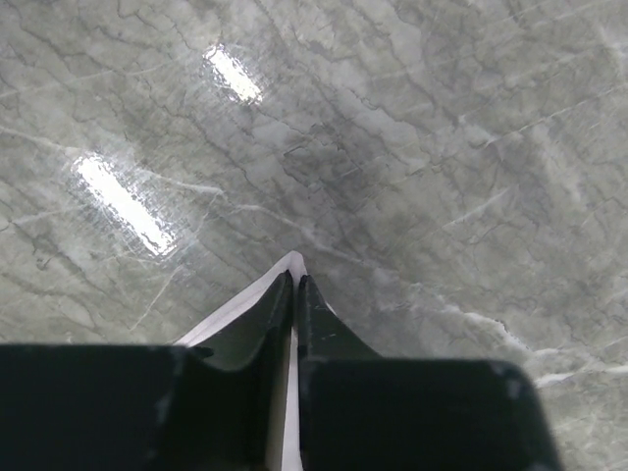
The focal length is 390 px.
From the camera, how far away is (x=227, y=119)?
136mm

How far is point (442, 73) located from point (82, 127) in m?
0.129

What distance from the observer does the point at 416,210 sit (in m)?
0.152

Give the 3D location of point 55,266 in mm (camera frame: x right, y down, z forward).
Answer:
(-98, 11, 145)

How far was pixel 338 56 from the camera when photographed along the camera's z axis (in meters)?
0.134

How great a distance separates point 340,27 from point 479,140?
0.067 metres

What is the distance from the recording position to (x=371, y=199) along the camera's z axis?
0.149 m

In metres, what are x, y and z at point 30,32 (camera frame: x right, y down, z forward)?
(-0.092, -0.067, 0.124)

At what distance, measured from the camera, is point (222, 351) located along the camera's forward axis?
7.5 cm

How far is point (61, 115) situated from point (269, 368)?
12.0 cm

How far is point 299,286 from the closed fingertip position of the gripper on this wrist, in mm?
17

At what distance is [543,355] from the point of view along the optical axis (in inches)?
6.95

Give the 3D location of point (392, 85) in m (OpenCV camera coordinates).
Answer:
(0.029, -0.055, 0.138)

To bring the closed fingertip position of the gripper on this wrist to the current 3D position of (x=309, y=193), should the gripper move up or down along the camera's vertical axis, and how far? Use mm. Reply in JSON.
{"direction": "up", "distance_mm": 34}

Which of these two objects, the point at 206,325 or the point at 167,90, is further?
the point at 206,325

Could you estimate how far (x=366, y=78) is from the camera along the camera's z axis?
137mm

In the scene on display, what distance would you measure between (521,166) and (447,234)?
0.127 ft

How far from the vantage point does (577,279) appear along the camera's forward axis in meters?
0.167

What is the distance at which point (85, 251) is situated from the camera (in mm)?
145

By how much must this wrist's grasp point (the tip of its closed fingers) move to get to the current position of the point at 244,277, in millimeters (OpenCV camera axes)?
(-21, -2, 4)

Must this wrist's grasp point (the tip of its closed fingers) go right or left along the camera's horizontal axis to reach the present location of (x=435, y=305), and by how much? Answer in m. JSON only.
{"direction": "right", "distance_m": 0.058}

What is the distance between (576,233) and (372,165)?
0.308 ft

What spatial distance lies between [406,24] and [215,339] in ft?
0.398

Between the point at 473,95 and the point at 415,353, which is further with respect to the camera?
the point at 415,353

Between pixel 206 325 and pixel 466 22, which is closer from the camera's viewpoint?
pixel 466 22
